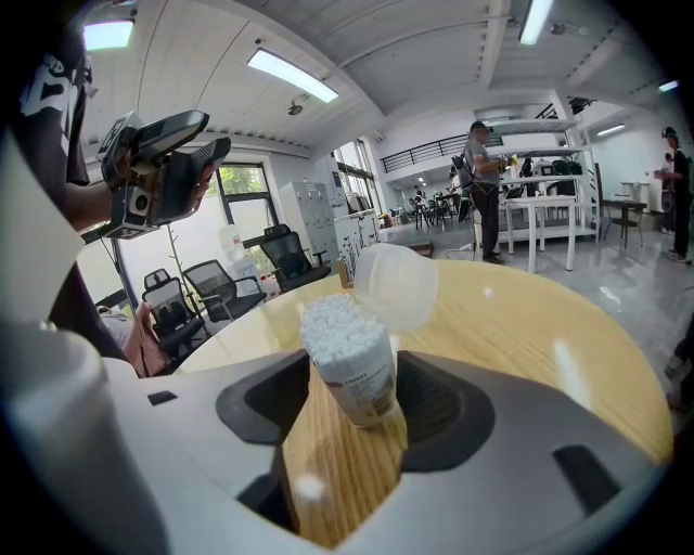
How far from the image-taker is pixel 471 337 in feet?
0.43

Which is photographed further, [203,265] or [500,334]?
[203,265]

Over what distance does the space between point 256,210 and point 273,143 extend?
1379 mm

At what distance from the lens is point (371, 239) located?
0.31m

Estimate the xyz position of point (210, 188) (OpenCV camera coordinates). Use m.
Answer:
(-2.245, -1.352, 1.944)

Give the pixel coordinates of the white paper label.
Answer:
(369,385)

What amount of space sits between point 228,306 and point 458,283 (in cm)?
197.1

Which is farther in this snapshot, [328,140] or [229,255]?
[328,140]

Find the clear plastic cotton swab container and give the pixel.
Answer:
(349,343)

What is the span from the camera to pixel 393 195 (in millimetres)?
4998

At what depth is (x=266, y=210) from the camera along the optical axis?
2922mm

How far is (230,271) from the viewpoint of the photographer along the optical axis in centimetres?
179.2

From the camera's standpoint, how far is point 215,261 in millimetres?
1578

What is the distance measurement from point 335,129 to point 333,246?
2.55 metres

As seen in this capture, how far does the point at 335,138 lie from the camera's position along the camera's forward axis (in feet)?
9.60

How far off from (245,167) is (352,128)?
7.277ft

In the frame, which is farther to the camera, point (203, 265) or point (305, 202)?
point (305, 202)

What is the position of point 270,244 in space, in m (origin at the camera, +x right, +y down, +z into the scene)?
(-1.018, -0.357, 1.899)

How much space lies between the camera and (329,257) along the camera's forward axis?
3.21 m
